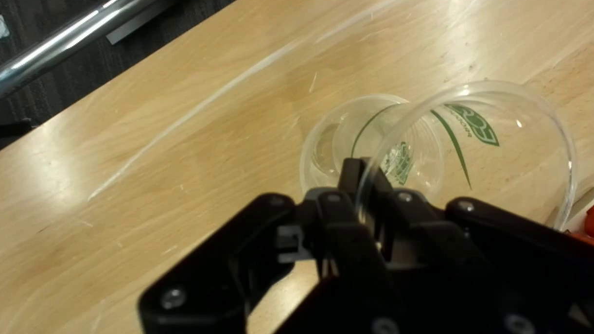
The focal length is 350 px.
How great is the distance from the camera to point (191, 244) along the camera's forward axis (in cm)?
34.3

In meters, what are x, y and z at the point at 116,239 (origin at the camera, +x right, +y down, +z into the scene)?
(-0.167, 0.067, 0.334)

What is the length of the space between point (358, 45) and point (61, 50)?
0.860ft

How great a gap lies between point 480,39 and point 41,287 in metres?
0.47

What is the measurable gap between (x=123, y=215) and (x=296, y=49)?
21.9 cm

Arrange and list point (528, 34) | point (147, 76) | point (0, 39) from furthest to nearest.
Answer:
point (0, 39)
point (528, 34)
point (147, 76)

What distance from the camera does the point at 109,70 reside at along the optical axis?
110.9 cm

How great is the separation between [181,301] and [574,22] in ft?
1.40

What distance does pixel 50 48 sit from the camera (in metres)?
0.31

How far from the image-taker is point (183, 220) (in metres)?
0.34

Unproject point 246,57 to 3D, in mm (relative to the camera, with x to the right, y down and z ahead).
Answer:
(-44, -97, 312)

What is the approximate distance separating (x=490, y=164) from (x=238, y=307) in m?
0.35

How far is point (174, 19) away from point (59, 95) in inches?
16.89

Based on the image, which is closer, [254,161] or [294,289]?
[254,161]

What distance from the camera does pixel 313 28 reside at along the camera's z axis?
1.027 ft

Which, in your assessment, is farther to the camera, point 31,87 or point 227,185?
point 31,87

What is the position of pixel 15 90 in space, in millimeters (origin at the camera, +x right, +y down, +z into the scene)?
(-255, -69, 326)

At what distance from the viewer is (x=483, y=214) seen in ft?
0.40

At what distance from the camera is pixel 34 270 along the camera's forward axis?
33.2 cm

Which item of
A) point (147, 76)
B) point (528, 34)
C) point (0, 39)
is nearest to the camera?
point (147, 76)

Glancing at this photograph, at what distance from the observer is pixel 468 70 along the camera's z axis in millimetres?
337

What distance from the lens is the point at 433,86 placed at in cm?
33.6

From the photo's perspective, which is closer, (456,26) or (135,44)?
(456,26)
